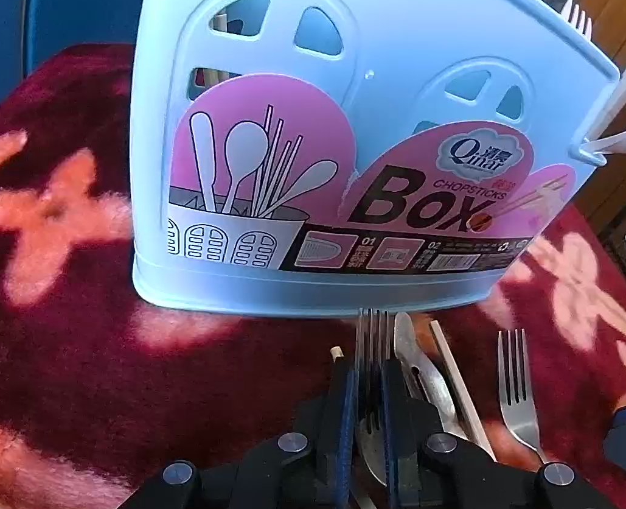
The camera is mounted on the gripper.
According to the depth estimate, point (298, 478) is 0.072 m from the camera.
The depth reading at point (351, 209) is 0.116 m.
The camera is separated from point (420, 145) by 0.094 m.
